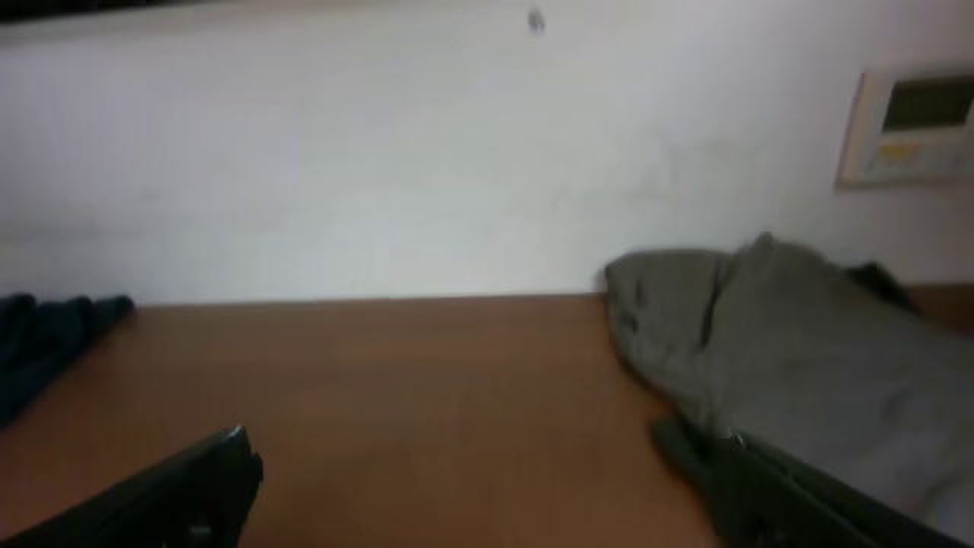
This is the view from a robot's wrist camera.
(1) So is the grey-brown garment seen at x=783, y=356 left of the fingers, or right of them?
Solution: right
(2) Distance of the grey-brown garment seen at x=783, y=356 from the lens? Use mm. Number only.
Solution: 426
